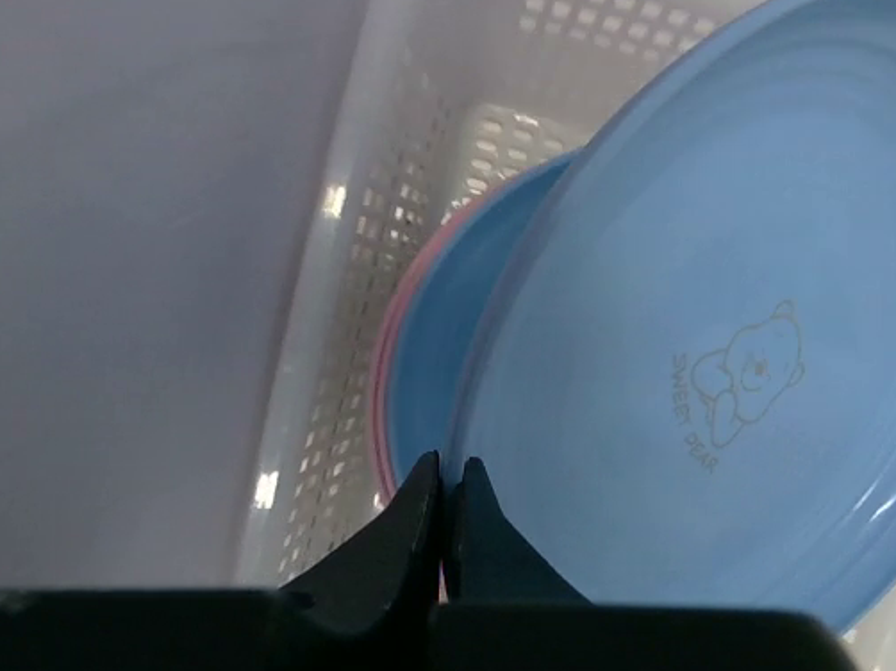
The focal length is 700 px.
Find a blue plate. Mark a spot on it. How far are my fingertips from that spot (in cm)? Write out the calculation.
Where the fingertips would meet: at (453, 467), depth ≈ 14.9 cm
Blue plate: at (434, 343), depth ≈ 25.3 cm
Ahead = object depth − fingertip depth = 25.3 − 14.9 = 10.4 cm
Right of the fingertips ≈ -1.1 cm
Down from the fingertips ≈ -3.3 cm
Straight-line distance = √(ahead² + right² + down²) = √(10.4² + (-1.1)² + (-3.3)²) = 11.0 cm
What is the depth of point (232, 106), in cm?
32.4
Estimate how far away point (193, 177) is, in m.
0.328
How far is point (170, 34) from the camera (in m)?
0.317
